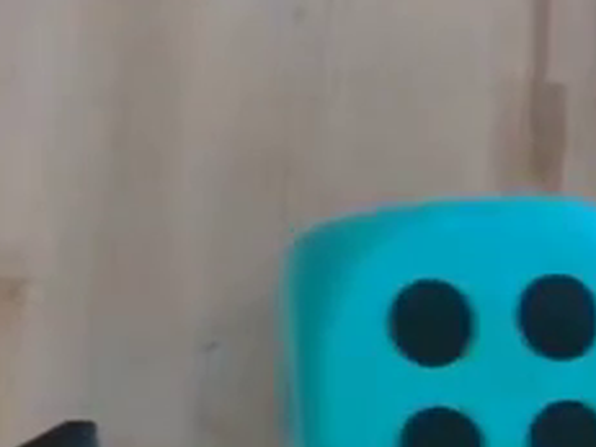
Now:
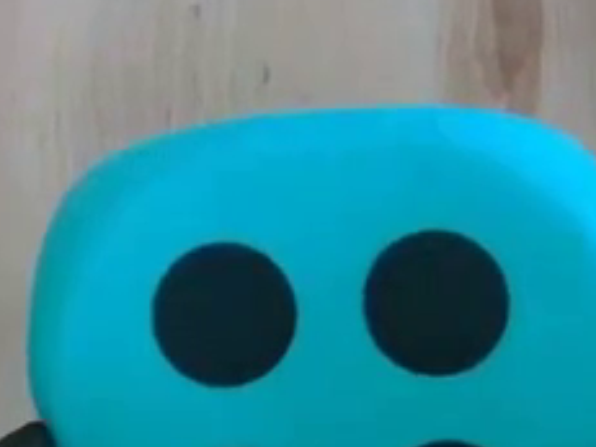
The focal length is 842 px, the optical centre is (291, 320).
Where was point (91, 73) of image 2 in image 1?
[235, 142]
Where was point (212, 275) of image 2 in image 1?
[424, 298]
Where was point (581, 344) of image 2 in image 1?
out of view
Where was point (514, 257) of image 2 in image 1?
out of view
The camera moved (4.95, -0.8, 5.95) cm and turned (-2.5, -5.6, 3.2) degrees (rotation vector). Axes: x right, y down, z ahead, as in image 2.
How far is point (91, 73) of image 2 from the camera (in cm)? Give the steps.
Same point in image 1: (235, 142)
Lens distortion: small
With the camera's turn undone = (235, 142) rotated by (2.5, 5.6, -3.2) degrees = (306, 105)
Shift in x = 306 - 91 = 215 px
Pixels from centre = 306 - 291 = 15 px
Depth = (focal length · move right - pixels from centre · move ahead) / shift = (842 · 4.95 - 15 · 5.95) / 215 = (4167.9 - 89.25) / 215 = 4078.65 / 215 = 19.0 cm
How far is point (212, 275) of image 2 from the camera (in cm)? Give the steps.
Same point in image 1: (424, 298)
Lens distortion: small
With the camera's turn undone = (424, 298) rotated by (2.5, 5.6, -3.2) degrees = (508, 250)
Shift in x = 508 - 212 = 296 px
Pixels from centre = 508 - 291 = 217 px
Depth = (focal length · move right - pixels from centre · move ahead) / shift = (842 · 4.95 - 217 · 5.95) / 296 = (4167.9 - 1291.15) / 296 = 2876.75 / 296 = 9.7 cm
